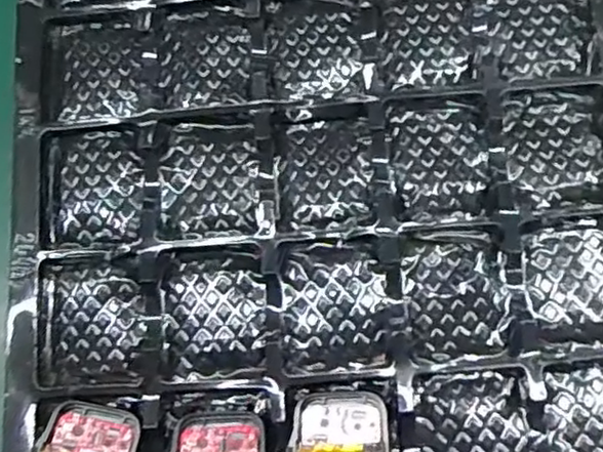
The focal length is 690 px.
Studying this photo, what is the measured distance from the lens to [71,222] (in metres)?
0.298

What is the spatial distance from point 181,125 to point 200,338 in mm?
92

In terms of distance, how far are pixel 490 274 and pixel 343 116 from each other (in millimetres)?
92

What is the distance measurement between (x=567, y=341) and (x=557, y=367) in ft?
0.036

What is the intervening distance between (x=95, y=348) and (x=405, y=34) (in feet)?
0.616

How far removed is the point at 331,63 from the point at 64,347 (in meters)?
0.165

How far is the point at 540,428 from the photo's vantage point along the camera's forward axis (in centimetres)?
26.4

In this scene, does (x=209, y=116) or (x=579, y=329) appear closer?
(x=579, y=329)

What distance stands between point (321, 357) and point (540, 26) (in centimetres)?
17.2

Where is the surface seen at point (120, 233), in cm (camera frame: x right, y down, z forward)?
(-7.6, 0.3, 29.6)

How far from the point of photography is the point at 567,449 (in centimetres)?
26.1

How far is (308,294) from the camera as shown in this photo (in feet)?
0.929

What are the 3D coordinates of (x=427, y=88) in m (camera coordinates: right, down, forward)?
(0.055, -0.059, 0.298)

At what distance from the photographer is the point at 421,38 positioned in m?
0.303

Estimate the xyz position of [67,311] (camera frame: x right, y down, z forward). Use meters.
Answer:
(-0.096, 0.035, 0.289)

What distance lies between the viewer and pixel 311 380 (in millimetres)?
275

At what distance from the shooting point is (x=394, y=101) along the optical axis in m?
0.296

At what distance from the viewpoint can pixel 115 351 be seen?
0.935 feet

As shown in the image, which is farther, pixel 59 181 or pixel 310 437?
pixel 59 181

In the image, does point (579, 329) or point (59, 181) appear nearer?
point (579, 329)

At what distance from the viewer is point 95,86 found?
0.311 meters
